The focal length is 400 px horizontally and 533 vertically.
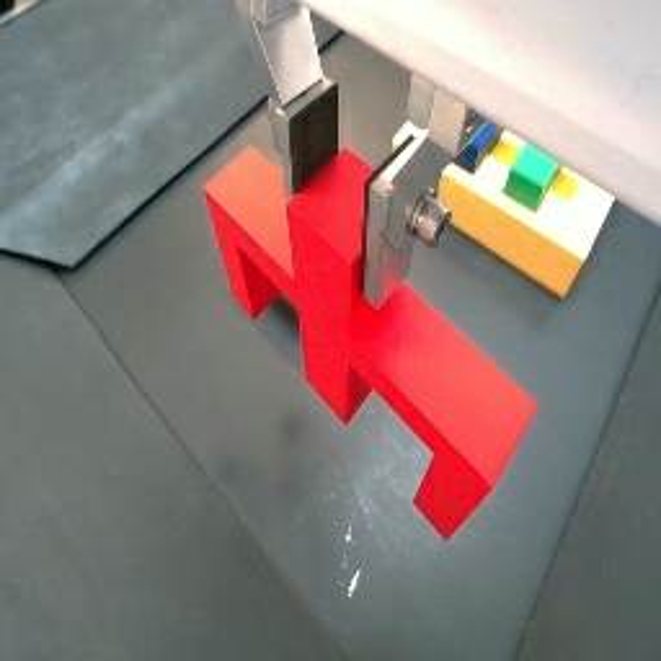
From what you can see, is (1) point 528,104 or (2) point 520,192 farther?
(2) point 520,192

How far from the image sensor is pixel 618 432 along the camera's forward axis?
1.183 feet

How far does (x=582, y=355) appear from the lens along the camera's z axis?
0.412 meters

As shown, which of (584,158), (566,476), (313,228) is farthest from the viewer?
(566,476)

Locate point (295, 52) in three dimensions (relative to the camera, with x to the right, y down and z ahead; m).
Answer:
(-0.008, -0.063, 0.121)

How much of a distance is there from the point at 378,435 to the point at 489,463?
26.0 centimetres

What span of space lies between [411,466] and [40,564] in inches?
11.34

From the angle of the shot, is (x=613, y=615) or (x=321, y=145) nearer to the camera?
(x=321, y=145)

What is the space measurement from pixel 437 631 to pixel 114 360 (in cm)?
36.4

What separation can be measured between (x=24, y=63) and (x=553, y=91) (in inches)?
23.69

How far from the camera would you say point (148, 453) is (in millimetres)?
357

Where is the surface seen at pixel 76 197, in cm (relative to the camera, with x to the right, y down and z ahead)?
(-30.5, -12.3, 49.2)

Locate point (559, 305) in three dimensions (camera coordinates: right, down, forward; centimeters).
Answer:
(25.8, -2.0, 43.8)

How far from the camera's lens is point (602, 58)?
54mm

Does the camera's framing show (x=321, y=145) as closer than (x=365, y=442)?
Yes

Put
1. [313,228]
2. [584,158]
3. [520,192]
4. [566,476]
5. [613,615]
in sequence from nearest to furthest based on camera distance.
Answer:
[584,158], [313,228], [613,615], [566,476], [520,192]

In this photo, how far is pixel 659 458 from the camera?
32.5cm

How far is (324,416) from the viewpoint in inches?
15.74

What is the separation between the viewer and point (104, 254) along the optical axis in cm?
50.3

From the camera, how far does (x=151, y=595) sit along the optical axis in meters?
0.269

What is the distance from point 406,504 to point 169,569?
0.200m

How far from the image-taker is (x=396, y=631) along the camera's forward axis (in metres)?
0.321

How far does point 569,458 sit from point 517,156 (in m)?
0.257
